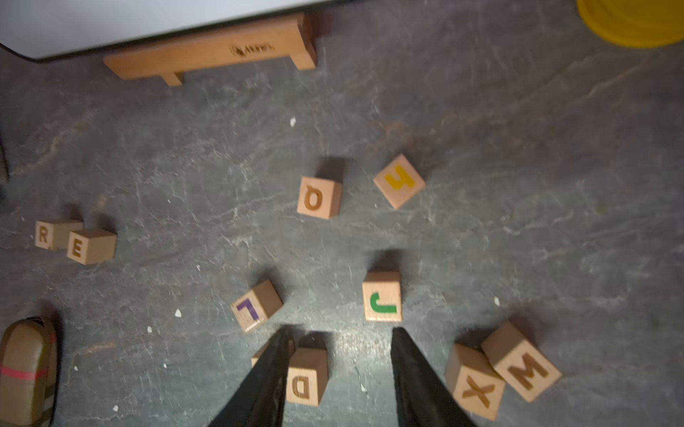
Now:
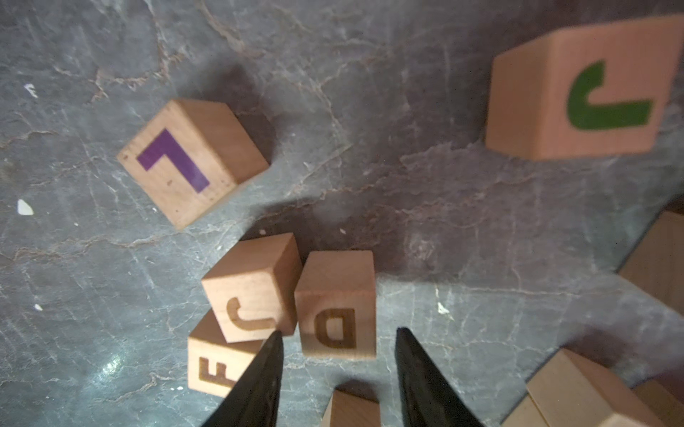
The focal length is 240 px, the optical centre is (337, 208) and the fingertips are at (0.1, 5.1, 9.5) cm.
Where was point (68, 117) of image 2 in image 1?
[208, 278]
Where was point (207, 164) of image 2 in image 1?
[259, 310]
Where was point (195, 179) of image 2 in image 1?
[254, 315]
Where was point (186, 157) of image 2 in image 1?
[252, 308]
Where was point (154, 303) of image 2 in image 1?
[221, 369]
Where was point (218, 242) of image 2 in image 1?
[257, 338]
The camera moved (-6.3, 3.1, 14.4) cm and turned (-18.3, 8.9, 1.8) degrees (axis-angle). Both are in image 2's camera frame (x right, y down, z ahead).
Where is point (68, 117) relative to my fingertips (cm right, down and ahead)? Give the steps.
In image 1: (208, 278)
Lens distortion: small
With the camera's turn undone = (208, 278) rotated by (18.3, -8.9, -1.8) degrees = (164, 207)
Disparity in x = 164 - 68 = 96 px
Pixels from centre = 164 - 337 = -173 px
Depth = (focal length * move right - pixels from centre * move ahead) / disparity = (240 * (-6.3) - (-173) * 14.4) / 96 = (-1512 - (-2491.2)) / 96 = 979.2 / 96 = 10.2 cm
Right of the camera: about -11.5 cm
Down from the camera: about -3.6 cm
Offset = (right, down, depth) - fingertips = (-11.5, -3.6, 10.2) - (0.1, 5.1, 9.5) = (-11.6, -8.7, 0.7) cm
Is that point where the fingertips would close? no
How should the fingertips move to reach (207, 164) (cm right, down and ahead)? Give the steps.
In image 1: (259, 310)
Lens distortion: small, but non-square pixels can throw off triangulation
Depth: about 7.6 cm
Right of the camera = (x - centre x) * depth / focal length = (207 - 337) * 7.6 / 240 = -4.1 cm
Down from the camera = (y - centre y) * depth / focal length = (164 - 208) * 7.6 / 240 = -1.4 cm
Offset = (right, down, depth) - fingertips = (-4.1, -1.4, 7.6) - (0.1, 5.1, 9.5) = (-4.2, -6.5, -1.9) cm
Is that point where the fingertips would close? no
